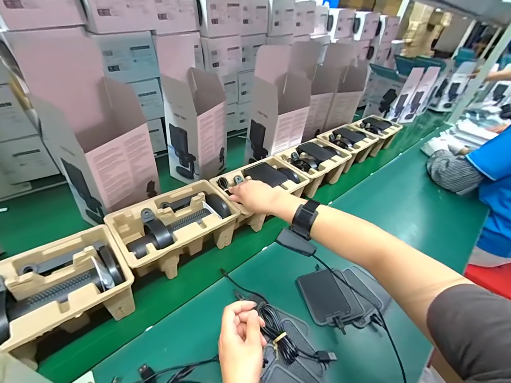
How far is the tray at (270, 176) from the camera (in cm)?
62.5
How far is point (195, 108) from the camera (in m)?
0.601
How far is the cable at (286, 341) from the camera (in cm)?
38.1
